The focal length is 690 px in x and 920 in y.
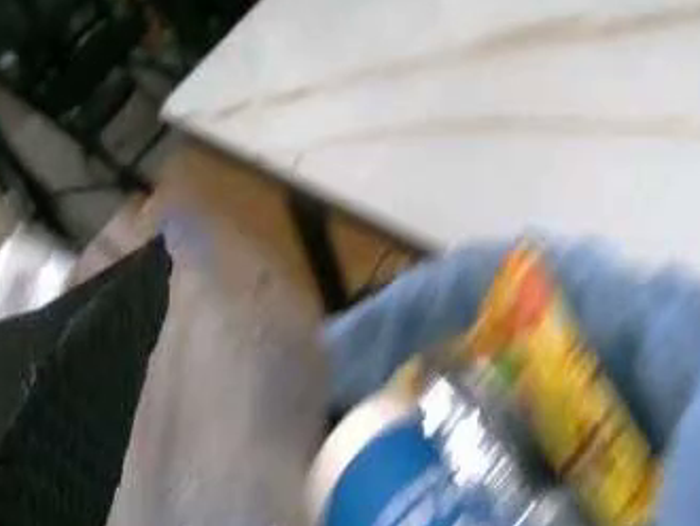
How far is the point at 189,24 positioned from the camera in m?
2.367

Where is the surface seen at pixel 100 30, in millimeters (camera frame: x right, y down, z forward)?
(-1119, -782, 3123)

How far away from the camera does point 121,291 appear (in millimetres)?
105

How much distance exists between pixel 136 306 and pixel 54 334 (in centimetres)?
2.1

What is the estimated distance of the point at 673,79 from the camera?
0.427m

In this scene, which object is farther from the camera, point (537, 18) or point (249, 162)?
point (249, 162)

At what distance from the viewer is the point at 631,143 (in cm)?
41.5

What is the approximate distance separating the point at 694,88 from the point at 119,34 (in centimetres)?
298.0

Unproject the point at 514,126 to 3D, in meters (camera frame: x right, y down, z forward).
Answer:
(0.118, -0.074, 0.491)

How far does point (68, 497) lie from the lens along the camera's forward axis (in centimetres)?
8.8

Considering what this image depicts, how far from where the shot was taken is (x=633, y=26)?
0.481 metres

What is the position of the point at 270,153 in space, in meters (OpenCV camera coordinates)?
(-0.077, -0.080, 0.671)

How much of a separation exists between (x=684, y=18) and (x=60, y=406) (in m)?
0.475

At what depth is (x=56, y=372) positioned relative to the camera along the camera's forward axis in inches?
3.40

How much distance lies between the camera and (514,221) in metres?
0.430

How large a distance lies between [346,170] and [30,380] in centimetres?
50.2

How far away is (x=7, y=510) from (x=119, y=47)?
3.205m

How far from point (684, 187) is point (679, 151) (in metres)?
0.025

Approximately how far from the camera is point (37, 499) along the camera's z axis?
0.081m
